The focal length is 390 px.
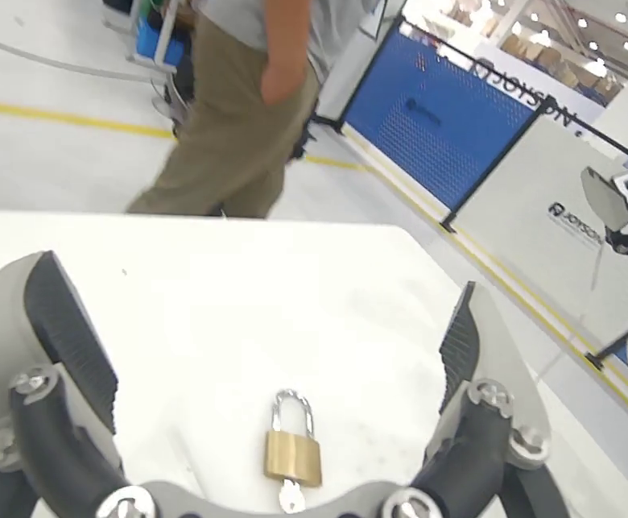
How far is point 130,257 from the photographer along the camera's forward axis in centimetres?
35.1

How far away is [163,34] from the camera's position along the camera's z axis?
8.780 ft

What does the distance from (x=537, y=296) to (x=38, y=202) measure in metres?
3.15

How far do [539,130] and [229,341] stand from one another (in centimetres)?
315.5

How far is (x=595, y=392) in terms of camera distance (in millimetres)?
2411

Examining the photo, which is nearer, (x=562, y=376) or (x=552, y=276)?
(x=562, y=376)

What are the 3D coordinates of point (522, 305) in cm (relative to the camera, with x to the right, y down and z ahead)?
(147.1, 33.1, 281.7)

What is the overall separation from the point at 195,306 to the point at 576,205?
10.112ft

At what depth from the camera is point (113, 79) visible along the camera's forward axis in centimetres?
227.9

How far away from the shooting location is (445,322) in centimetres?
59.0

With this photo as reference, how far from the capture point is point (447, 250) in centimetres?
297.7

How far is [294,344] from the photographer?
1.268ft

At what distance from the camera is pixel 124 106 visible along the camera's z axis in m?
2.12

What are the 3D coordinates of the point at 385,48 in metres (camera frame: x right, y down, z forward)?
(0.638, -1.884, 3.521)

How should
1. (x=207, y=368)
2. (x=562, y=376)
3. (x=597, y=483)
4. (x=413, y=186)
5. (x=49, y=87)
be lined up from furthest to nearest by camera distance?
(x=413, y=186) → (x=562, y=376) → (x=49, y=87) → (x=597, y=483) → (x=207, y=368)

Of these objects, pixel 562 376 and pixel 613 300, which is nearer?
pixel 562 376

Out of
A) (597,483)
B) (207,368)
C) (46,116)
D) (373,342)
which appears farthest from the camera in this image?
(46,116)

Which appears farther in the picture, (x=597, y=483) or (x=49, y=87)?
(x=49, y=87)

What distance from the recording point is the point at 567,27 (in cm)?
640.8

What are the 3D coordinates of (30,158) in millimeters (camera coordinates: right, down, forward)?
(-1141, -410, 1437)

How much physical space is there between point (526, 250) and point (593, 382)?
3.229 ft

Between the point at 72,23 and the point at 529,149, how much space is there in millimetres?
3445

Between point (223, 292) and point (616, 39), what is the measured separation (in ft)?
27.02
